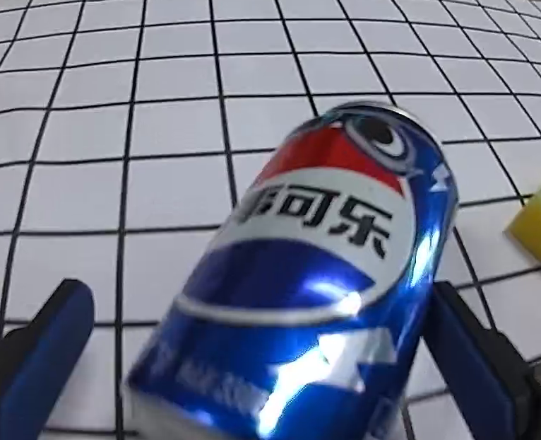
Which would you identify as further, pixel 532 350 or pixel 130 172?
pixel 130 172

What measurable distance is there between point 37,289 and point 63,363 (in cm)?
6.3

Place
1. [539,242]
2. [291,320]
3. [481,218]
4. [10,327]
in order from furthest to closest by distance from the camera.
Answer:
[481,218], [539,242], [10,327], [291,320]

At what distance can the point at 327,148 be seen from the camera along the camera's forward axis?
11.5 cm

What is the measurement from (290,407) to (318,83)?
192mm

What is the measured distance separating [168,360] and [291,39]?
224mm

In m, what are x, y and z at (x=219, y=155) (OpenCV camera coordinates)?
(-0.023, -0.029, 0.195)

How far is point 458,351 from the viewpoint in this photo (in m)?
0.096

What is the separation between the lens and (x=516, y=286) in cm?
16.6

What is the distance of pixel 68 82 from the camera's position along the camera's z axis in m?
0.217

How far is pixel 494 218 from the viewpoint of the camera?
187 millimetres

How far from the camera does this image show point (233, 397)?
2.98 inches

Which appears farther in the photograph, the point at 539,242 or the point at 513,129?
the point at 513,129

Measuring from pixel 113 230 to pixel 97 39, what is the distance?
0.147 metres

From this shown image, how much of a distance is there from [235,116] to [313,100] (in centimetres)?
4.4

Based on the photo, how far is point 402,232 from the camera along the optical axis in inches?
4.01

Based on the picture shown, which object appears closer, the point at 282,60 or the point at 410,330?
the point at 410,330

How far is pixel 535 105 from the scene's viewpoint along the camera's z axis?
0.800 ft

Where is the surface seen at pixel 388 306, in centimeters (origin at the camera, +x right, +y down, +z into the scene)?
(2.6, 2.0, 9.2)

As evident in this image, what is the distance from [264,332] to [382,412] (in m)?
0.032

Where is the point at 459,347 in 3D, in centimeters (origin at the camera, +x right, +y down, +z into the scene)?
(4.6, 3.2, 9.6)

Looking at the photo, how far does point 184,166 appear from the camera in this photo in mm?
190

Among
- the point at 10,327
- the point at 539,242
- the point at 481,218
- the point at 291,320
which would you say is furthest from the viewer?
the point at 481,218
